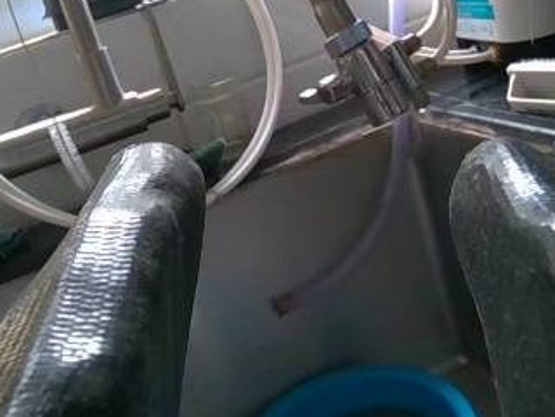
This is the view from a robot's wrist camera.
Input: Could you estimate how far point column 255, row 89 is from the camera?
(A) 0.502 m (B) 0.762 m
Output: A
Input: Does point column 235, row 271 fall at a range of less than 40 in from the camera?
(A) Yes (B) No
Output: A
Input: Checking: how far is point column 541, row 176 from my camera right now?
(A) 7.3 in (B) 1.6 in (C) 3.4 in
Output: C
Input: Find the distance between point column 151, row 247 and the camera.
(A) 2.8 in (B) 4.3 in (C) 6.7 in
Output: A
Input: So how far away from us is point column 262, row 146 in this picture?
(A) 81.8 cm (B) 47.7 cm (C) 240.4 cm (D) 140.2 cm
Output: B
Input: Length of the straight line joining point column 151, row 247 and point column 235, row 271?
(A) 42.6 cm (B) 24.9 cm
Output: A
